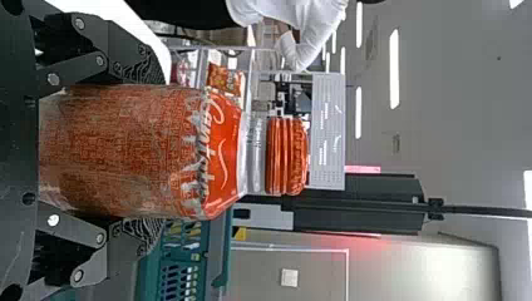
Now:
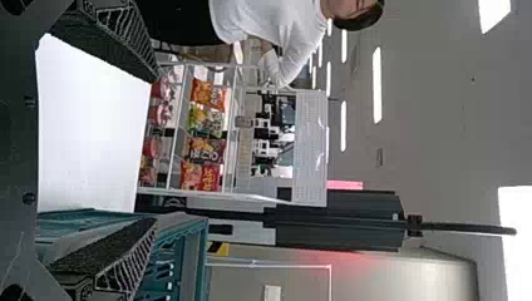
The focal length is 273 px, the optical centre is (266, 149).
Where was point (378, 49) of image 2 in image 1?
[395, 32]
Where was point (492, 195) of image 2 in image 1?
[517, 179]
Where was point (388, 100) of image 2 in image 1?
[405, 85]
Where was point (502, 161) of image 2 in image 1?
[530, 143]
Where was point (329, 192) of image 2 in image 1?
[347, 176]
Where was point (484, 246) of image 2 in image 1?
[508, 230]
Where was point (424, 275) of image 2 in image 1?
[444, 259]
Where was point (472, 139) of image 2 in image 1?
[496, 122]
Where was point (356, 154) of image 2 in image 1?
[372, 141]
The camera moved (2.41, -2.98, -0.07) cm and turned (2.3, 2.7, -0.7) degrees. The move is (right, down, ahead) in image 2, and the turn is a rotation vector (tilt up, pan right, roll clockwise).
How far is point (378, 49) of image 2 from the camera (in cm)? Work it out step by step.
Same point in image 1: (395, 32)
Lens distortion: small
With the camera's turn undone = (395, 32) rotated by (-2.3, -2.7, 0.7) degrees = (379, 48)
Shift in x = 379 − 378 = 1 px, too small to triangulate
Depth ≈ 456.8 cm
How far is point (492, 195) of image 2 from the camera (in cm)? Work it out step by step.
Same point in image 1: (517, 179)
Lens distortion: small
With the camera's turn undone = (517, 179) rotated by (-2.3, -2.7, 0.7) degrees = (495, 192)
Shift in x = 495 − 492 = 3 px, too small to triangulate
Depth ≈ 195.4 cm
